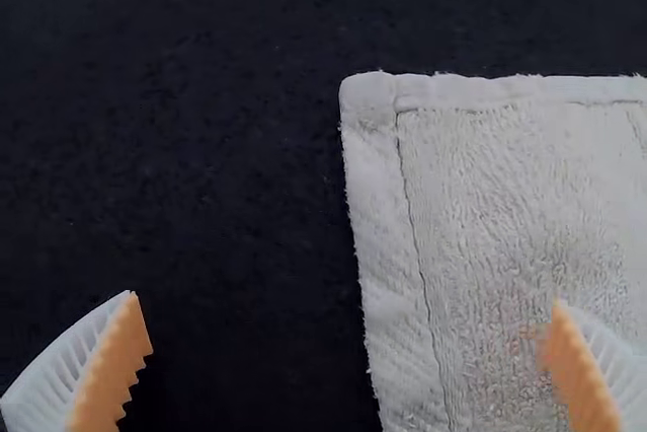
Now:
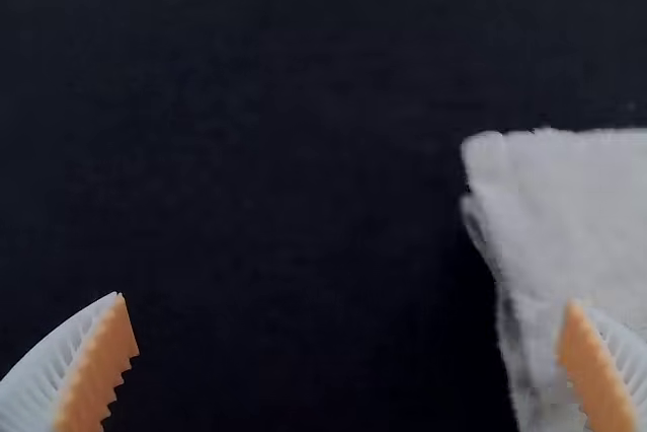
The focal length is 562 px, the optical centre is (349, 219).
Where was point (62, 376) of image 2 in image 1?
on the gripper
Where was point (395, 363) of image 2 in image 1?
out of view
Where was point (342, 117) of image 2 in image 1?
out of view
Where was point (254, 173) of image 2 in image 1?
out of view
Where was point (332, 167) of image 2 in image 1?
out of view
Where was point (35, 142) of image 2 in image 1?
out of view
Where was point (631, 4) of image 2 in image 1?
out of view
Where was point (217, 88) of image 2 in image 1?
out of view
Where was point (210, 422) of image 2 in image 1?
out of view
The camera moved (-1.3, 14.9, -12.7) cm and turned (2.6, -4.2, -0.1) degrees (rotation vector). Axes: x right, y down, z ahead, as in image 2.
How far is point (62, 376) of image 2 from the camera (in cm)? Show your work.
Match in image 1: it moves with the camera, so can't triangulate
Depth ≈ 8.4 cm
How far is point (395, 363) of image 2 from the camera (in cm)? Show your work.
Match in image 1: out of view, so can't triangulate
Depth ≈ 16.1 cm
